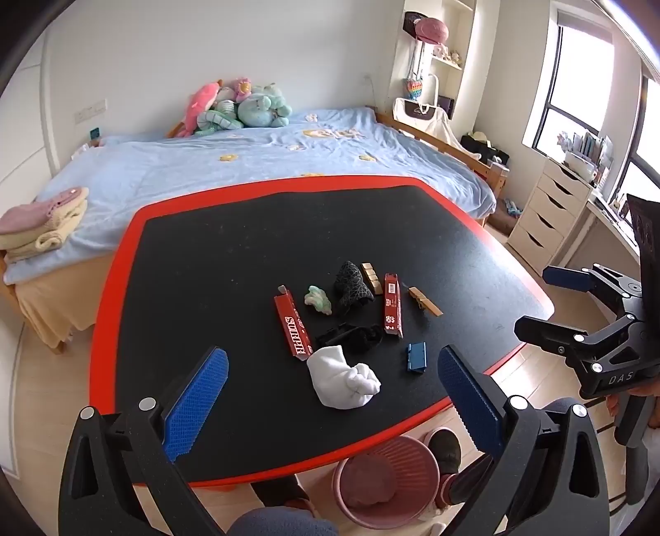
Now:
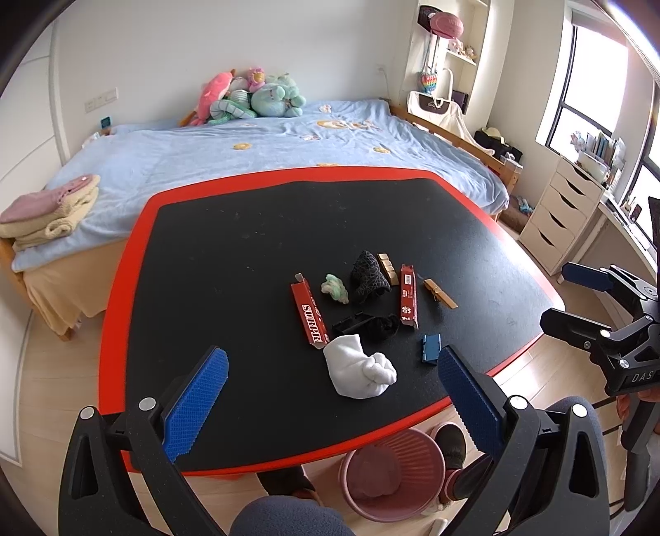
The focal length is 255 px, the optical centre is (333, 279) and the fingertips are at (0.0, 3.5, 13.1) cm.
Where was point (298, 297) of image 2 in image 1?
[281, 310]
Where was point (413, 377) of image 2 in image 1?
[398, 386]
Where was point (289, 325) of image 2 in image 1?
[274, 337]
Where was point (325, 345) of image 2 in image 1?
[308, 356]
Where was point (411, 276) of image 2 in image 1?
[395, 284]
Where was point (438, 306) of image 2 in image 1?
[423, 314]
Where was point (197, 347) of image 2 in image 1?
[186, 357]
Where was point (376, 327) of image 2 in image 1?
[359, 338]
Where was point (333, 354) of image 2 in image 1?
[316, 365]
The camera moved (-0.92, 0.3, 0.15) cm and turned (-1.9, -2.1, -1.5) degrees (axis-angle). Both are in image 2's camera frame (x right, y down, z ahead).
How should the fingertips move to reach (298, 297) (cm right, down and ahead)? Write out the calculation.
Same point in image 1: (281, 310)
Lens distortion: small
With the camera's turn undone = (281, 310) rotated by (1.9, 2.1, 1.5) degrees = (290, 300)
Parallax in x = 290 - 298 = -8 px, too small to triangulate
Estimated depth ~ 27.5 cm
Right of the camera = (x - centre x) * depth / focal length = (298 - 333) * 27.5 / 255 = -3.8 cm
Down from the camera = (y - centre y) * depth / focal length = (297 - 279) * 27.5 / 255 = 1.9 cm
From the fingertips = (right, down, depth) - fingertips = (-3.8, 1.9, 27.5) - (0.0, 3.5, 13.1) = (-3.8, -1.6, 14.4) cm
Between the fingers? no
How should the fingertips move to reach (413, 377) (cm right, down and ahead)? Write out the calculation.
Same point in image 1: (398, 386)
Lens distortion: small
With the camera's turn undone = (398, 386) rotated by (1.9, 2.1, 1.5) degrees = (404, 379)
Parallax in x = 404 - 413 = -9 px, too small to triangulate
Estimated depth ~ 23.9 cm
Right of the camera ~ 8.3 cm
Down from the camera ~ 10.1 cm
From the fingertips = (right, down, depth) - fingertips = (8.3, 10.1, 23.9) - (0.0, 3.5, 13.1) = (8.3, 6.6, 10.8) cm
Between the fingers? no
